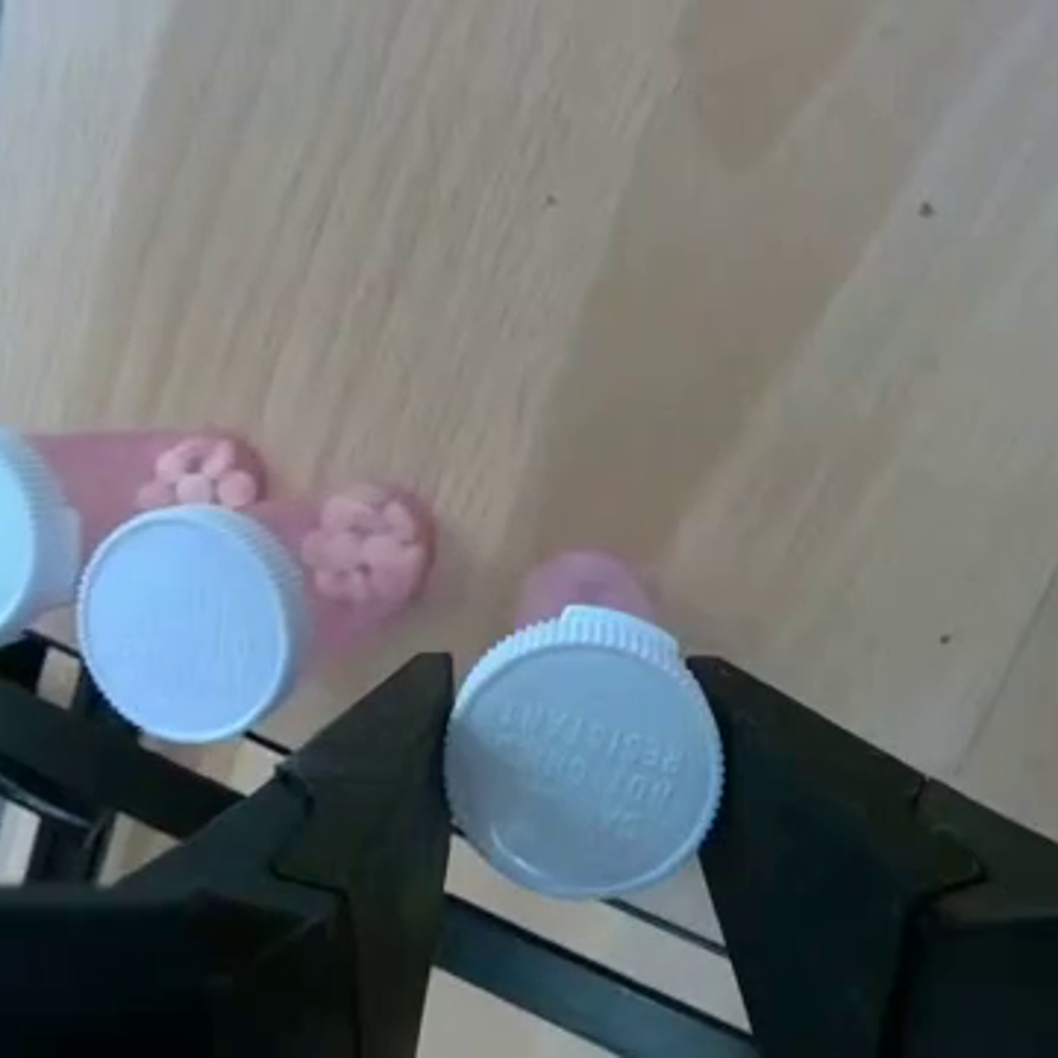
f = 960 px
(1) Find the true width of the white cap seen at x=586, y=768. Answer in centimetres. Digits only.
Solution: 2.6
